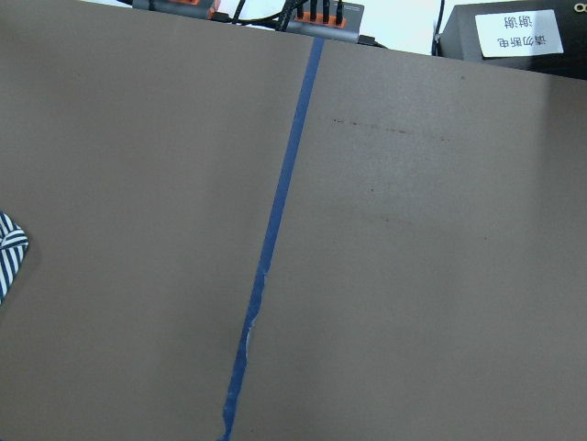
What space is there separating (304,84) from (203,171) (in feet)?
0.40

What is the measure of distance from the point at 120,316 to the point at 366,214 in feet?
0.73

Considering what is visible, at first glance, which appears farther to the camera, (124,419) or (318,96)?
(318,96)

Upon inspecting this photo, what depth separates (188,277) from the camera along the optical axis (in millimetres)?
359

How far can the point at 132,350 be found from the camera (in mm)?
348

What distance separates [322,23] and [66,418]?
0.46m

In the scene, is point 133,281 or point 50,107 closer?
point 133,281

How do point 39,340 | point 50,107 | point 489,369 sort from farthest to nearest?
point 50,107
point 39,340
point 489,369

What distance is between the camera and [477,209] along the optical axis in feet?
1.17

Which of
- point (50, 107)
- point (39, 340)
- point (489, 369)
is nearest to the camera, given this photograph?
point (489, 369)

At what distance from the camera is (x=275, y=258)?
0.36 m

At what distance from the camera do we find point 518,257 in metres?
0.35

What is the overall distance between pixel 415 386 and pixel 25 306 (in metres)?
0.33

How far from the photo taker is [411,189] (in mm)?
365

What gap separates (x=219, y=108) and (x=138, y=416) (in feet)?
0.88

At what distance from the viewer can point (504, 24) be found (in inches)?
16.89

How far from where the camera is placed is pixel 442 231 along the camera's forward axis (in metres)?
0.35

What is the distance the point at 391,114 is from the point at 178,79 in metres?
0.20

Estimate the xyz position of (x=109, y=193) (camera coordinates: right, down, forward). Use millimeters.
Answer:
(-165, -23, 378)

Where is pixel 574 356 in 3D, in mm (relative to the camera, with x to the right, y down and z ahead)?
(219, 107, 330)

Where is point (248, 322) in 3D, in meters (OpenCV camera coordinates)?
(-0.038, 0.084, 0.348)

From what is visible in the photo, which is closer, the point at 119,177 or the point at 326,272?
the point at 326,272

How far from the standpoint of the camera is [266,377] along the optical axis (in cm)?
33.8
